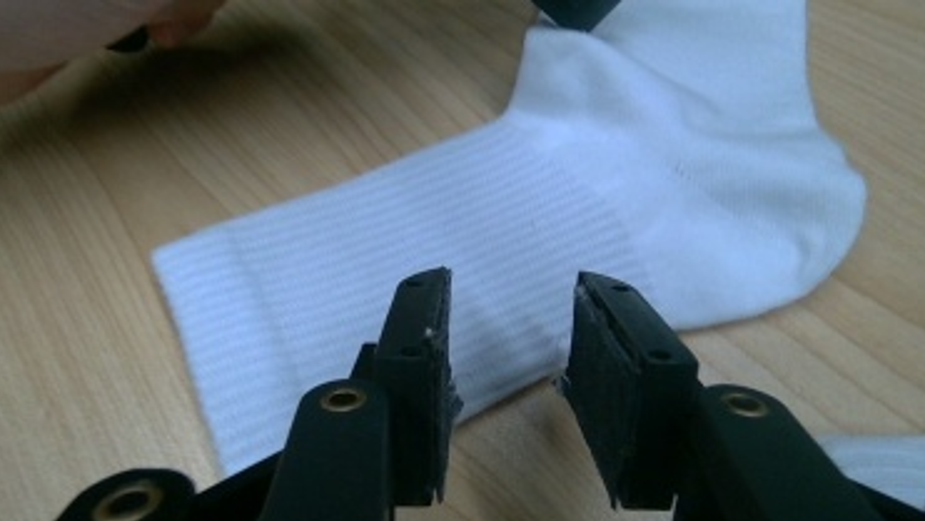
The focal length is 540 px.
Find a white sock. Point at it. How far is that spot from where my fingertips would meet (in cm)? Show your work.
Where the fingertips would meet: at (510, 330), depth: about 11.2 cm
White sock: at (656, 173), depth: about 13.8 cm
Forward = object depth - fingertip depth = 13.8 - 11.2 = 2.6 cm
Right of the fingertips: about 3.9 cm
Down from the fingertips: about -3.9 cm
Total distance = sqrt(forward^2 + right^2 + down^2) = sqrt(2.6^2 + 3.9^2 + (-3.9)^2) = 6.1 cm
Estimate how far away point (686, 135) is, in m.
0.142
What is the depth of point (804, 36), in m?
0.170
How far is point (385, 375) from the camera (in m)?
0.071
